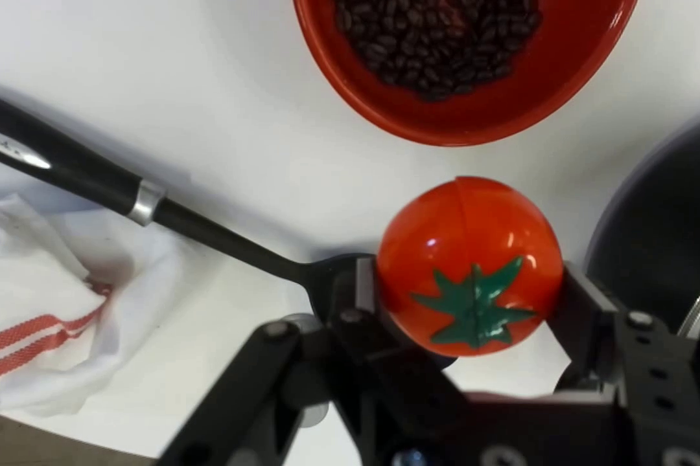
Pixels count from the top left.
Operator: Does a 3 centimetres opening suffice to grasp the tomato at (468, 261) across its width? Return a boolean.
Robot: False
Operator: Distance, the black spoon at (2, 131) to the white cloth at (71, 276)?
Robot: That's roughly 7.9 centimetres.
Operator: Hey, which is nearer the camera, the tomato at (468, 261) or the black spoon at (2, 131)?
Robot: The tomato, by the look of it.
